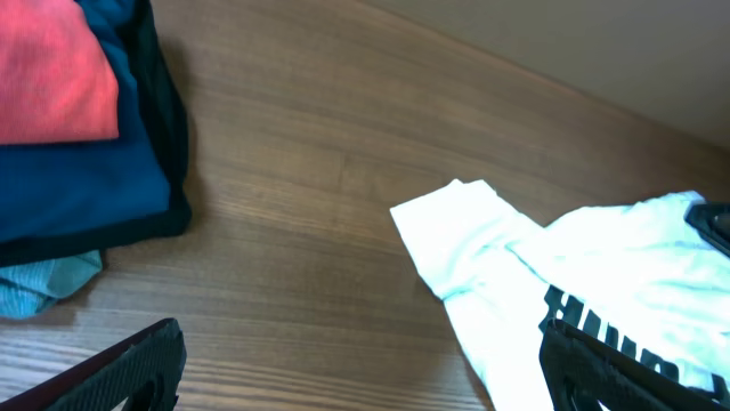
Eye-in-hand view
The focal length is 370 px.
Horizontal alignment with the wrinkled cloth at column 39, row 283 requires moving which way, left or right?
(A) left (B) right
A
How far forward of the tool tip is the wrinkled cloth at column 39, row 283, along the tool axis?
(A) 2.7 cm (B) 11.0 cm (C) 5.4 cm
B
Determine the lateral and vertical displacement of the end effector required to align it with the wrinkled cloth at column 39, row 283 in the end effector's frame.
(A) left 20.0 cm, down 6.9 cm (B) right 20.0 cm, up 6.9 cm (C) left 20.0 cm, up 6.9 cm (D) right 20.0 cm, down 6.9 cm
A
